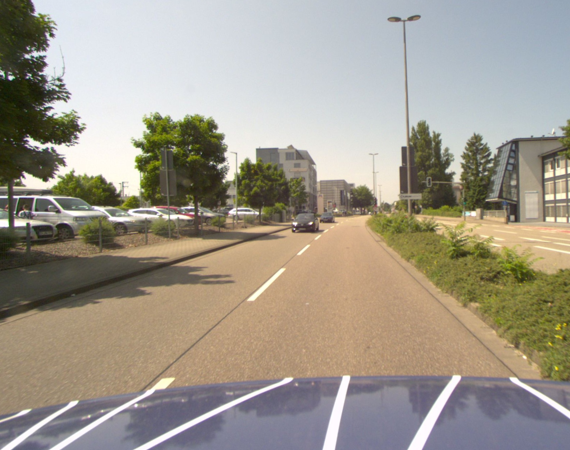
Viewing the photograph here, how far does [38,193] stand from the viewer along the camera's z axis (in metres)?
15.9

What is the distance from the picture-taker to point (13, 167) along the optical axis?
9.65 metres

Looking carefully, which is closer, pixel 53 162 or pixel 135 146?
pixel 53 162

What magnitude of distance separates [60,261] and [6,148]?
12.3 ft

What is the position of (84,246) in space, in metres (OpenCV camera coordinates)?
(-6.98, 0.75, 13.50)

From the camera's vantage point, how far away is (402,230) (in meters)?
14.2

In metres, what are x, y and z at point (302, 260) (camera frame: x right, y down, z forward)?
(0.72, 1.19, 11.18)

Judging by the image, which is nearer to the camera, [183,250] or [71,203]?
[183,250]

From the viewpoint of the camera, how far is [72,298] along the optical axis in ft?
23.8

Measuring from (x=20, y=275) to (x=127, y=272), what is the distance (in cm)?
231

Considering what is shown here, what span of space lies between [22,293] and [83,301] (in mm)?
1381

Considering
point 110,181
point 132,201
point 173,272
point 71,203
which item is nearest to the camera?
point 173,272

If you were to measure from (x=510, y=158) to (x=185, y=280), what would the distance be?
5570 centimetres

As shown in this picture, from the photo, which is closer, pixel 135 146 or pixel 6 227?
pixel 6 227

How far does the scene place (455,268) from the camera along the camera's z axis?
633cm

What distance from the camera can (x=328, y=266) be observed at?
9.52m

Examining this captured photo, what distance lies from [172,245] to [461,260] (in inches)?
503

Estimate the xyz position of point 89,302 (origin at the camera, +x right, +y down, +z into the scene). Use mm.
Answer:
(-3642, 1475, 7237)

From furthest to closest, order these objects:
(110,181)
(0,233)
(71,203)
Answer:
(110,181), (71,203), (0,233)

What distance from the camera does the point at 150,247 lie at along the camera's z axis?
15140 mm

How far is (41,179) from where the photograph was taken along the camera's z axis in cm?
1080

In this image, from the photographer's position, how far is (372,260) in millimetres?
10236

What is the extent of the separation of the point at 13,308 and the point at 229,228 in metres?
19.2
